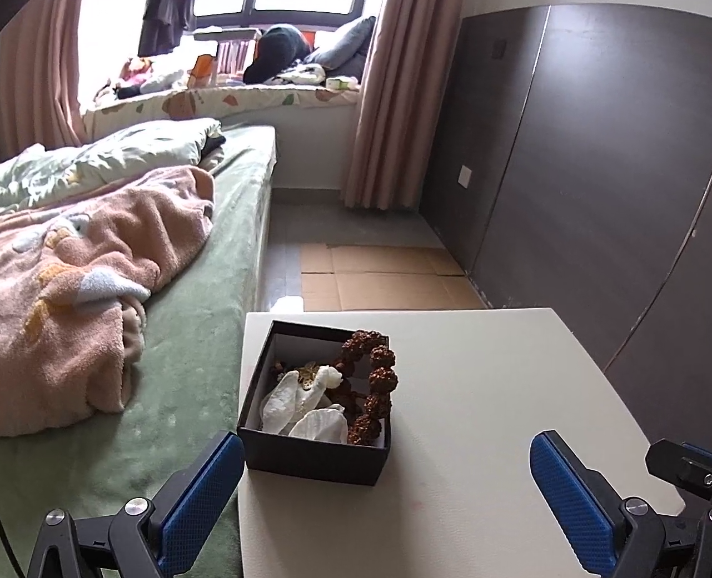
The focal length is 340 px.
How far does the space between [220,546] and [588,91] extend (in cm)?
116.2

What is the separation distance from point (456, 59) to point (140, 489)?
1.907 m

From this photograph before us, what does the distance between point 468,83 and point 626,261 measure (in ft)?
3.729

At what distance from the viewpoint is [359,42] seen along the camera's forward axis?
153.0 cm

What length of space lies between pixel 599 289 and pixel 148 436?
934mm

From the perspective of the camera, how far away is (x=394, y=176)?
5.429ft

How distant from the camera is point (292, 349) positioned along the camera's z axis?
301 mm

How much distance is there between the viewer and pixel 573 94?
28.88 inches

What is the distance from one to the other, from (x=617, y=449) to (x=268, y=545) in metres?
0.358

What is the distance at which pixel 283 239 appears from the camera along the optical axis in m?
1.474

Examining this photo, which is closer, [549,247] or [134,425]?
[134,425]

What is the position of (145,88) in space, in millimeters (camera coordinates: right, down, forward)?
(-1316, -1285, 1555)

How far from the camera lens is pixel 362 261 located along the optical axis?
4.572 feet

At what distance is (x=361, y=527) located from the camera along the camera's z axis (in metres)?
0.202

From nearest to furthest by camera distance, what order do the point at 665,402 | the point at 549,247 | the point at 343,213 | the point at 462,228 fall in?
1. the point at 665,402
2. the point at 549,247
3. the point at 462,228
4. the point at 343,213

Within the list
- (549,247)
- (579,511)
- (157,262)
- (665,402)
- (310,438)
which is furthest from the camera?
(549,247)

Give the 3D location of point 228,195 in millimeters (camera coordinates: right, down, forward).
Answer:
(-275, -205, 684)

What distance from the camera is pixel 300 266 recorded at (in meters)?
1.310

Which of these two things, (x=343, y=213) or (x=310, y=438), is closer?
(x=310, y=438)

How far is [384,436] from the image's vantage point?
0.707 feet

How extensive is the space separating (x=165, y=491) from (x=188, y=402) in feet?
0.768

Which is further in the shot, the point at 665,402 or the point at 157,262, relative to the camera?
the point at 665,402

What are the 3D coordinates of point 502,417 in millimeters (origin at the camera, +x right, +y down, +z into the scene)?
(145, 125, 299)
